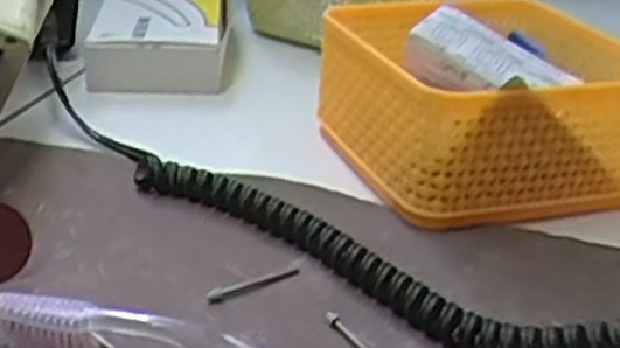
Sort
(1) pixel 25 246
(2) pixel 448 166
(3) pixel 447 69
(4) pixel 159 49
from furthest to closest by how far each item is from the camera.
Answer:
(4) pixel 159 49 → (3) pixel 447 69 → (2) pixel 448 166 → (1) pixel 25 246

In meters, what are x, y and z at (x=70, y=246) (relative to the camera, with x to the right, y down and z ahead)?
(-0.099, 0.030, 0.356)

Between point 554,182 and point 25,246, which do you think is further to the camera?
point 554,182

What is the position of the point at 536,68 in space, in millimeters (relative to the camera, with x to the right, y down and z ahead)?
(111, -52, 440)

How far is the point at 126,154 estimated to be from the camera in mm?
427

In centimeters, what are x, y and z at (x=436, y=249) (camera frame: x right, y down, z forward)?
(5.3, 3.2, 37.0)

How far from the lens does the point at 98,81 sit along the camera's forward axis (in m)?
0.504

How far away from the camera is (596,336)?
0.891 feet

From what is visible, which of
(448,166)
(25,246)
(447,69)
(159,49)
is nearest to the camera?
(25,246)

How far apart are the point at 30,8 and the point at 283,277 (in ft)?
0.578

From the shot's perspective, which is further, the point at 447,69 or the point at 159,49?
the point at 159,49

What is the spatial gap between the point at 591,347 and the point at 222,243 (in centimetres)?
15.9

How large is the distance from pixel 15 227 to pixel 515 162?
0.209 meters

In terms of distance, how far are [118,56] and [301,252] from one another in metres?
0.201

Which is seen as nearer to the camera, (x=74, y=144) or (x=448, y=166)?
(x=448, y=166)

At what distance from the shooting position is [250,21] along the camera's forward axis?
61.4cm

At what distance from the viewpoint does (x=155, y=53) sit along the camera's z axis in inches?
19.51

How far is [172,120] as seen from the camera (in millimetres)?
496

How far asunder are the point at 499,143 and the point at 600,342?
0.402 feet

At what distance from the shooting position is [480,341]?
0.305m

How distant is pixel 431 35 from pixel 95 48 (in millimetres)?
195

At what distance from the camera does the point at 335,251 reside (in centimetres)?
35.1

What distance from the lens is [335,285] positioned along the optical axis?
34.6 centimetres
